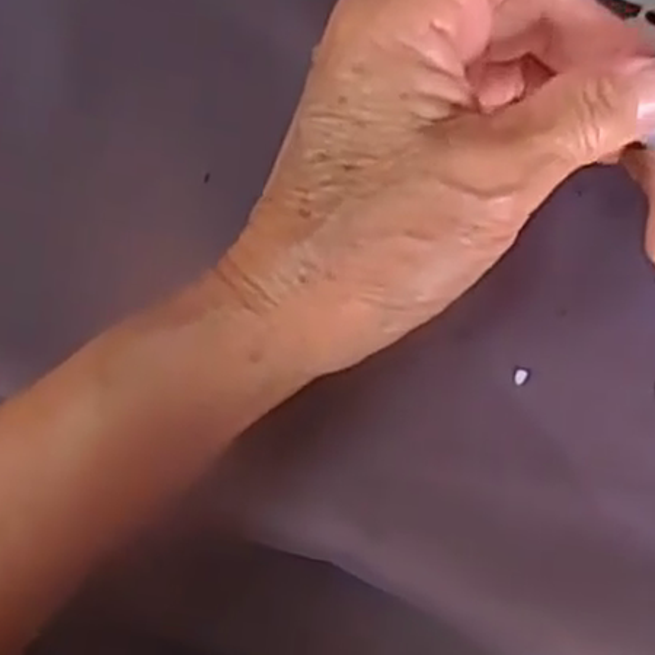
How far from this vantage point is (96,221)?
0.963 ft

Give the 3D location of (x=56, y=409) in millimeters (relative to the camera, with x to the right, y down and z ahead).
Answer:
(-64, 19, 235)

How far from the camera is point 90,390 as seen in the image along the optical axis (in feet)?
0.766

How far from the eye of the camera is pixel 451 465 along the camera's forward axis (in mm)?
283

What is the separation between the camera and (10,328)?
28.6 cm

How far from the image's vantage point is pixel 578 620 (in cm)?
28.2

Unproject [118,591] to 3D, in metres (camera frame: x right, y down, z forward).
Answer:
(-0.066, 0.084, 0.317)

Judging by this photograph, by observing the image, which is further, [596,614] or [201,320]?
[596,614]

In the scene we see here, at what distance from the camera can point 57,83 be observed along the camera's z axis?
0.975 feet

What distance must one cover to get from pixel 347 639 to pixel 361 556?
62mm

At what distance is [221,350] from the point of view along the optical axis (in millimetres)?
230

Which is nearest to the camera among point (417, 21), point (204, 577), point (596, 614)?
point (417, 21)

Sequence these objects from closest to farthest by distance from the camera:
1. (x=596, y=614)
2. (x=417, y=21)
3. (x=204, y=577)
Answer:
(x=417, y=21) → (x=596, y=614) → (x=204, y=577)

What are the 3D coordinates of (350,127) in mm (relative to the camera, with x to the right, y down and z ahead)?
(5, -45, 228)

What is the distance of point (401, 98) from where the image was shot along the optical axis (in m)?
0.228

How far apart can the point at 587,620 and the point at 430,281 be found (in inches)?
4.50

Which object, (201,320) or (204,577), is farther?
(204,577)

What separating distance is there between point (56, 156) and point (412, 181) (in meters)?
0.123

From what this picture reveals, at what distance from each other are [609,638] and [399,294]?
0.121 m

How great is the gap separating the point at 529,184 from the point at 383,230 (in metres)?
0.035

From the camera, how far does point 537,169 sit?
23.1 centimetres

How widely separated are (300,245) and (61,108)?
0.111 m

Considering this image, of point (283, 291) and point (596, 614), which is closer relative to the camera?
point (283, 291)
